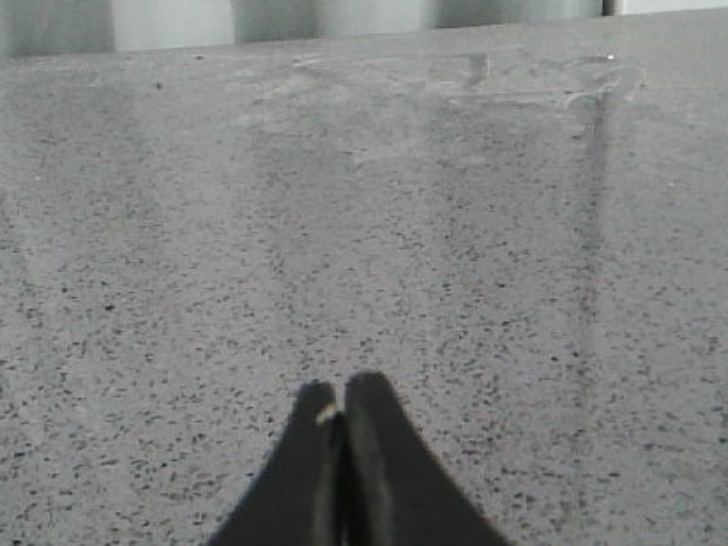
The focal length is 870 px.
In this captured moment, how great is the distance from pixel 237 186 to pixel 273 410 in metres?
0.18

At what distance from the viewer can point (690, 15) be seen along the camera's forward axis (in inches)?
27.66

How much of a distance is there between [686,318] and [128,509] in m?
0.19

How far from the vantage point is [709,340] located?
294 mm

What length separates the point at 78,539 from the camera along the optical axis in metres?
0.23

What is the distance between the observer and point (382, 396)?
107 mm

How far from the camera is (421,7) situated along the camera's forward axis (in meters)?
0.71

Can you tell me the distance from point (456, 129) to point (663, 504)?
296mm

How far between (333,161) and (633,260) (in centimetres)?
17.2

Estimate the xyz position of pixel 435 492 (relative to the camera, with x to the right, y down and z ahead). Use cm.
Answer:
(0.7, 2.1, 8.5)

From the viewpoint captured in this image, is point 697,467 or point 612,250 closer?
point 697,467

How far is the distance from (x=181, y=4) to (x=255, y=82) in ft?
0.48

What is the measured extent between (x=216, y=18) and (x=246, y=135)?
24.5 cm

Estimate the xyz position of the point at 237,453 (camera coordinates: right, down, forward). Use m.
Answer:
(-0.036, 0.051, 0.254)

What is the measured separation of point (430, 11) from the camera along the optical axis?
710 millimetres

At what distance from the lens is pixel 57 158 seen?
47.7 centimetres

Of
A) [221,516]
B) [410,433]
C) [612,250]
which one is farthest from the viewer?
[612,250]

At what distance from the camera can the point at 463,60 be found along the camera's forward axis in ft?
2.03

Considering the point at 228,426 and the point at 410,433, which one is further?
the point at 228,426

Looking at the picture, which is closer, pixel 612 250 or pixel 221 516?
pixel 221 516

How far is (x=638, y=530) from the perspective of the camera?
223 millimetres

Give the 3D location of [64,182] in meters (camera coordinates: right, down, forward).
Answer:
(-0.155, -0.047, 0.445)

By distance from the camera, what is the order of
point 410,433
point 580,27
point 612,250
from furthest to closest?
point 580,27 > point 612,250 > point 410,433
